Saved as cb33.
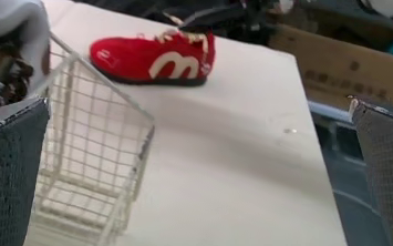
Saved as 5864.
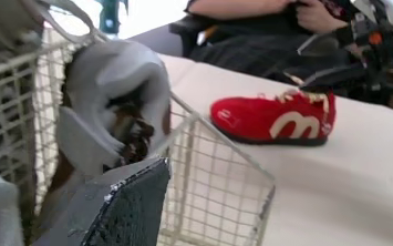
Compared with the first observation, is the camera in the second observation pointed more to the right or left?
left
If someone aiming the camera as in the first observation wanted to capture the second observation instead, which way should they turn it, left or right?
left
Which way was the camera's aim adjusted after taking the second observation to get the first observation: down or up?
down
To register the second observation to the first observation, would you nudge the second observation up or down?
up
